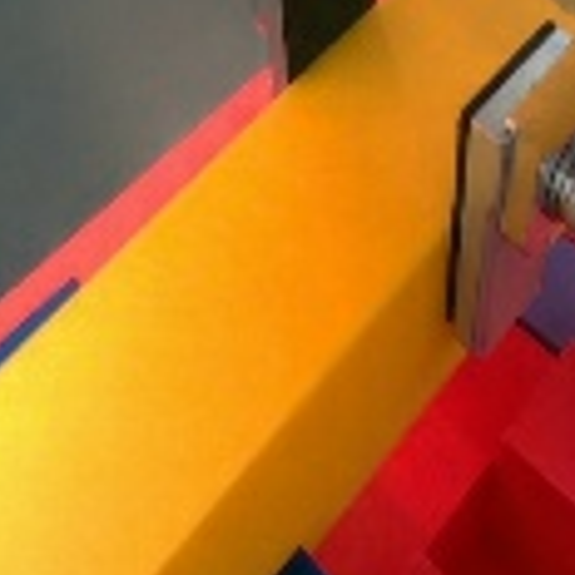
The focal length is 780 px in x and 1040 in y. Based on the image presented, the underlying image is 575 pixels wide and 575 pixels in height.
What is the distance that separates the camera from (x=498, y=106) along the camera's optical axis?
10.9cm

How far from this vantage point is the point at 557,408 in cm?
20.3

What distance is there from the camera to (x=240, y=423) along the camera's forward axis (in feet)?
0.360

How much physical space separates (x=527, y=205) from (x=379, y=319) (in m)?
0.025

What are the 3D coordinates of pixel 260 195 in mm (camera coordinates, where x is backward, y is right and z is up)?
(-127, -4, 11)

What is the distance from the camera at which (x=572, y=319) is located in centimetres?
23.0

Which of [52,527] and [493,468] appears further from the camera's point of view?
[493,468]

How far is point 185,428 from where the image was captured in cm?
11.0

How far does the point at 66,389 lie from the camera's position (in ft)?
0.376

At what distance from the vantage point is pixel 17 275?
0.326 meters

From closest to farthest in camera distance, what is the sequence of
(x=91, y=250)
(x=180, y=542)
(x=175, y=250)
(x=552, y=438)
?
(x=180, y=542) < (x=175, y=250) < (x=552, y=438) < (x=91, y=250)

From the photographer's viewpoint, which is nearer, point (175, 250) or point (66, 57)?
point (175, 250)

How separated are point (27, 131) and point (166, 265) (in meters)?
0.271

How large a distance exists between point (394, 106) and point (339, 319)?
0.112 feet

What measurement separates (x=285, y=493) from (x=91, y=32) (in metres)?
0.324

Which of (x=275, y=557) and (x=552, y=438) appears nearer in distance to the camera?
(x=275, y=557)

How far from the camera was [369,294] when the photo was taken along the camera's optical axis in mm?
118

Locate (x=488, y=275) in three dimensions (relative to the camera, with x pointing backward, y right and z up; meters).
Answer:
(-0.120, 0.032, 0.001)

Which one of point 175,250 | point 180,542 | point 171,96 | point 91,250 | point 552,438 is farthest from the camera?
point 171,96

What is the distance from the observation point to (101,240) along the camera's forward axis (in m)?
0.253

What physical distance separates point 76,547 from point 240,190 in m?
0.049

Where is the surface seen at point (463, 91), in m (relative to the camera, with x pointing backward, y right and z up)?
(-0.135, 0.031, 0.025)

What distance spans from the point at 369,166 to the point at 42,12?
33.0 cm
